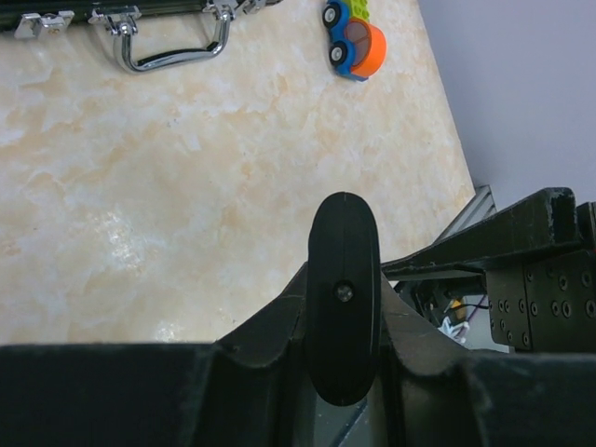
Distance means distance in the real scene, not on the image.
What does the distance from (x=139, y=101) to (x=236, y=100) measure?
9.2 cm

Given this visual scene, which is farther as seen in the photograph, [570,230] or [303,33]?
[303,33]

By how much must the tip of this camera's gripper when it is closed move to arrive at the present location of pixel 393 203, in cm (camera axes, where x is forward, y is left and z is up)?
(39.7, -11.6, 4.7)

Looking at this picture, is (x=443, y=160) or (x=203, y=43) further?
(x=443, y=160)

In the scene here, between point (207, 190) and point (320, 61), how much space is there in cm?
23.4

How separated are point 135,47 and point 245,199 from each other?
0.476ft

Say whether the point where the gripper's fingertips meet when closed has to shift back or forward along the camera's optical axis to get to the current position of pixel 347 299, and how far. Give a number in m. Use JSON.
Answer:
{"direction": "back", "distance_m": 0.062}

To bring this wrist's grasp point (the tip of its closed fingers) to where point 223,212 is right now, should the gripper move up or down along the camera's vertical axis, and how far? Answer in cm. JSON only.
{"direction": "up", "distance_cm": 2.8}

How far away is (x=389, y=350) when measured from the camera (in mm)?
84

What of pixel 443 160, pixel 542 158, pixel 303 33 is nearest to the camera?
pixel 303 33

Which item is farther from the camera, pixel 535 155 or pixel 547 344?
pixel 535 155

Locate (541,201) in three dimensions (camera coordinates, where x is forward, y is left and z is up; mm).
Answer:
(134, -86, 8)

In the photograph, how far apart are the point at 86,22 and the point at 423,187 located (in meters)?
0.475

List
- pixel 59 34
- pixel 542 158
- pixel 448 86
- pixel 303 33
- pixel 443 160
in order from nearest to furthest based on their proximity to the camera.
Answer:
pixel 59 34
pixel 303 33
pixel 443 160
pixel 542 158
pixel 448 86

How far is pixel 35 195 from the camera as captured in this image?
25.9 cm

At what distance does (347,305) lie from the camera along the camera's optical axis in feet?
0.280

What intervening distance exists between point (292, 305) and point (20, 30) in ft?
0.807

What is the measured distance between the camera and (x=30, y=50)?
0.878ft

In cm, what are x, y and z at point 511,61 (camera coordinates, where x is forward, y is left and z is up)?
(69.7, -39.2, 29.7)

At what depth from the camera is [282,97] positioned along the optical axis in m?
0.420

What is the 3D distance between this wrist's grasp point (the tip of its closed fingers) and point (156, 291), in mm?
195

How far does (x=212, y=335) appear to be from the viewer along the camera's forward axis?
32.7 cm

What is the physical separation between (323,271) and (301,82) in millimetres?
394

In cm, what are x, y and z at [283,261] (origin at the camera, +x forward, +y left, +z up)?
(39.0, 1.3, -3.6)

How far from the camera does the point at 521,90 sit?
70.5 centimetres

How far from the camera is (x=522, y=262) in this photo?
165mm

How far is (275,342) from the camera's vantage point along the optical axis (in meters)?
0.083
